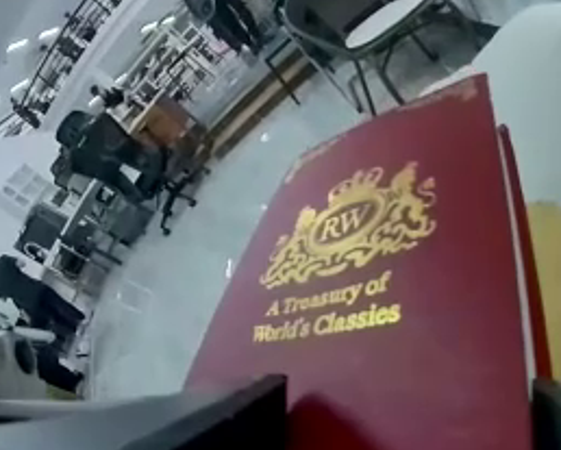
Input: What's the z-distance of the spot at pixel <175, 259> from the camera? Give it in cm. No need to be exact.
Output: 252 centimetres.
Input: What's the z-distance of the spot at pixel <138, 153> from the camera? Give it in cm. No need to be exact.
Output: 265 centimetres.
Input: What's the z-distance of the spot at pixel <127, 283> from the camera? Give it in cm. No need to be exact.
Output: 342 centimetres.
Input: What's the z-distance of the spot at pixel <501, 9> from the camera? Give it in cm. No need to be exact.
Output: 83 centimetres.
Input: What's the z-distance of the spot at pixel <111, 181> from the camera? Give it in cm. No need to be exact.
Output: 271 centimetres.
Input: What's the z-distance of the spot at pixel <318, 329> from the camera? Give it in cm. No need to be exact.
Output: 11 centimetres.
